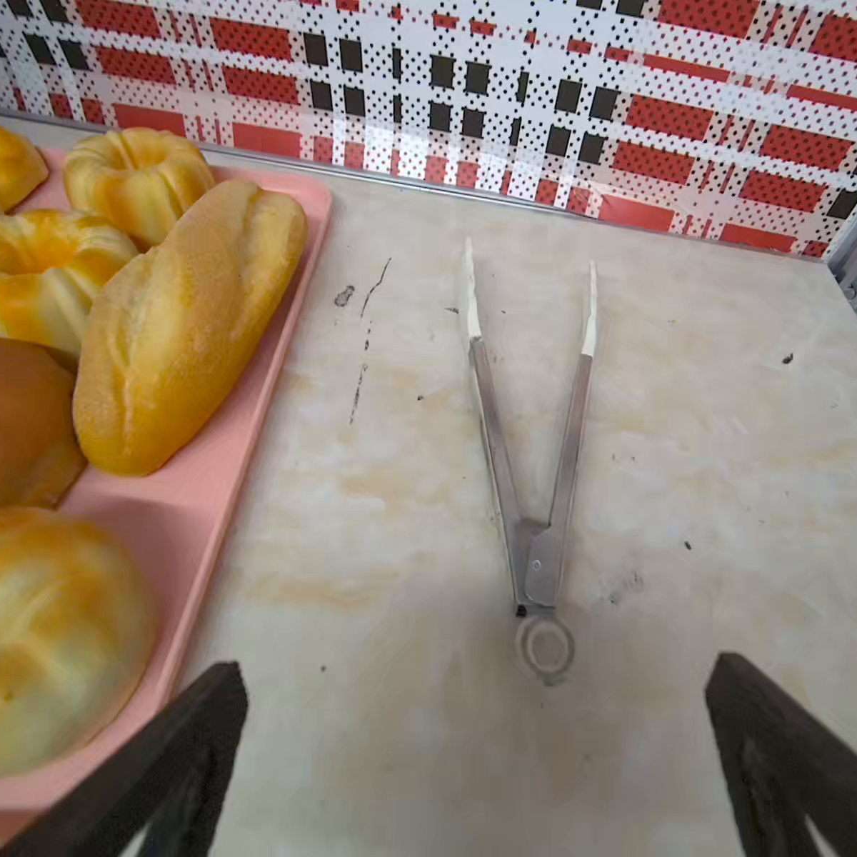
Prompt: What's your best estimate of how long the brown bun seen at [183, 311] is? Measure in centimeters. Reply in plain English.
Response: The estimated length of the brown bun seen at [183, 311] is 17.3 centimeters.

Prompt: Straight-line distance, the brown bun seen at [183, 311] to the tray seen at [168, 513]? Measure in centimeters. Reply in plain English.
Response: The straight-line distance between the brown bun seen at [183, 311] and the tray seen at [168, 513] is 8.4 centimeters.

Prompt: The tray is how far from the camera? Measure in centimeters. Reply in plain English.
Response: The range from the camera to the tray is 21.0 centimeters.

